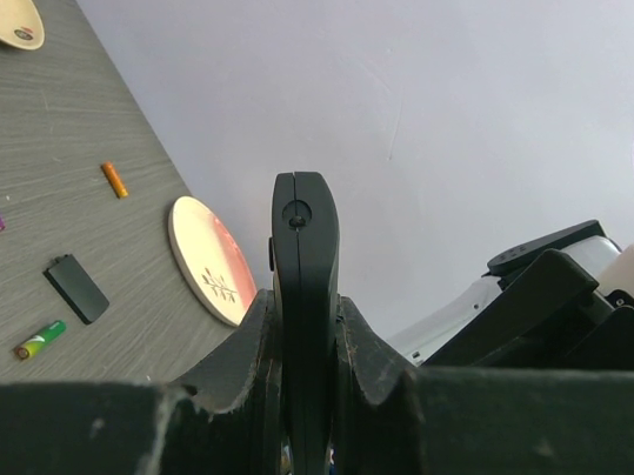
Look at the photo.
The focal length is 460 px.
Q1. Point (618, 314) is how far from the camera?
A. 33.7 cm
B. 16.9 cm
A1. B.

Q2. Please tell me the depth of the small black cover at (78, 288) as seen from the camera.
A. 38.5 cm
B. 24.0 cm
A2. A.

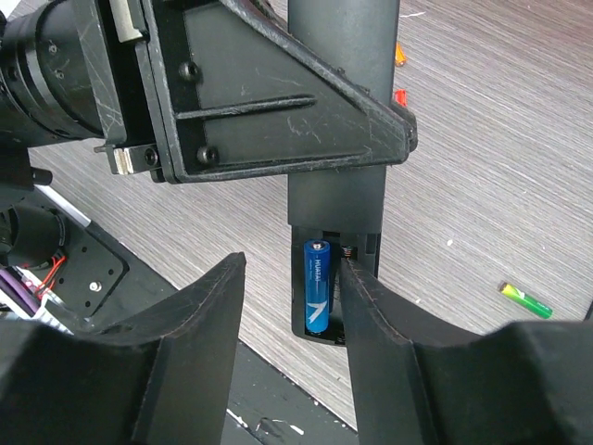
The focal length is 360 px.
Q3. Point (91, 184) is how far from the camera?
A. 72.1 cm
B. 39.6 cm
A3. B.

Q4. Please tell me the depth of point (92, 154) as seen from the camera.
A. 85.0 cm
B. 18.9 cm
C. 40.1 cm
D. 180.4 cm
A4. C.

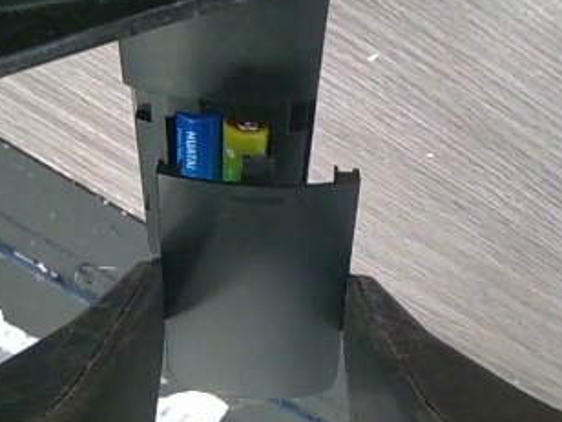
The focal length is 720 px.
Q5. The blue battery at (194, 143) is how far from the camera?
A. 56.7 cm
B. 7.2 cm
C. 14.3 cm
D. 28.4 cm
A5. C.

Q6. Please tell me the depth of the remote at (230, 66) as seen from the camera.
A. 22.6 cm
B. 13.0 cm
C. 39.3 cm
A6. B.

